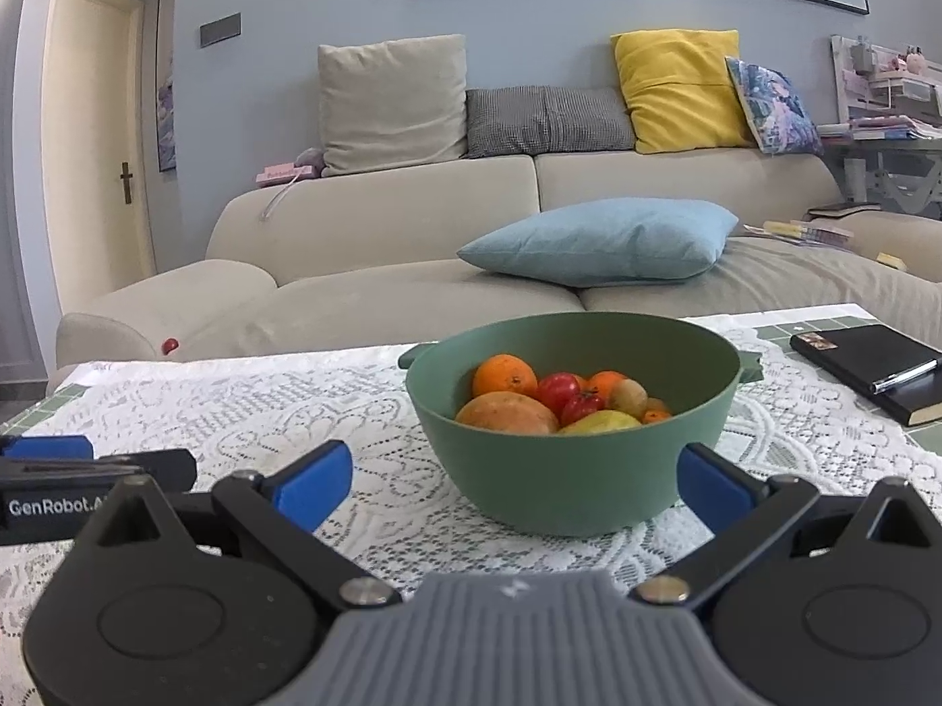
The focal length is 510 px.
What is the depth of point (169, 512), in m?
0.064
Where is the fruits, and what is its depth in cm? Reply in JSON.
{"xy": [557, 402], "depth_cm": 32.5}
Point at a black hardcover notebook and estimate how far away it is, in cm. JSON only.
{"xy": [866, 356], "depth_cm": 41.4}
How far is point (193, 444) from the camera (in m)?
0.384
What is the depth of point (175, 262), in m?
2.504
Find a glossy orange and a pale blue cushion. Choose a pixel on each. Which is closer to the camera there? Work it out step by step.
Glossy orange: at (504, 375), depth ≈ 34.5 cm
Pale blue cushion: at (603, 243), depth ≈ 80.5 cm
Compare the depths: 34.5 < 80.5
Answer: glossy orange
